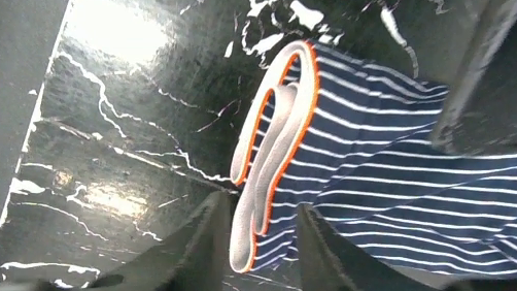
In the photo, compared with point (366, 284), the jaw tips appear higher.
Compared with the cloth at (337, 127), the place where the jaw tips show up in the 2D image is lower.
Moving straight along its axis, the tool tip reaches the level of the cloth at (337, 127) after 21 mm.
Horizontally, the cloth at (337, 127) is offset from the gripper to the right.
